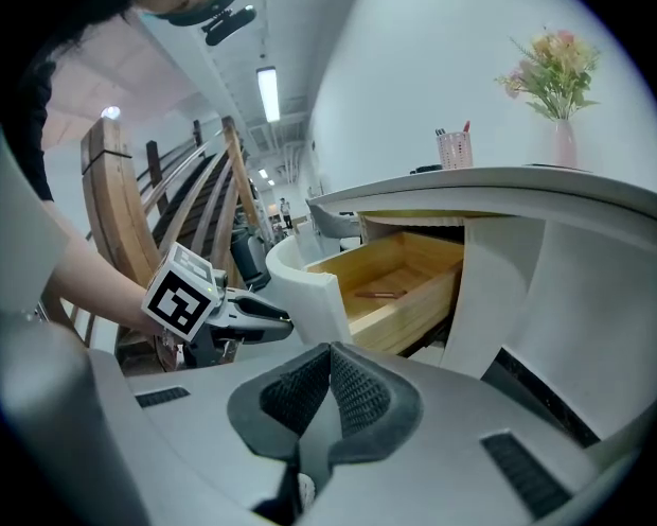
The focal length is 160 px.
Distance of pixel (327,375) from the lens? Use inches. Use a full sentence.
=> Pixel (327,375) is at a depth of 3.7 in.
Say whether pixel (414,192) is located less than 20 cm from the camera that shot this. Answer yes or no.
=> Yes
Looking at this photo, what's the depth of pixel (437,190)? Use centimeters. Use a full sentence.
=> Looking through the camera, pixel (437,190) is about 9.4 cm away.
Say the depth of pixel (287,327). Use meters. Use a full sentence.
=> From where the picture was taken, pixel (287,327) is about 0.230 m away.
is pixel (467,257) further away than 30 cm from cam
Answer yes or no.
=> No
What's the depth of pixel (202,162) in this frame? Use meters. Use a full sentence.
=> The depth of pixel (202,162) is 3.408 m.
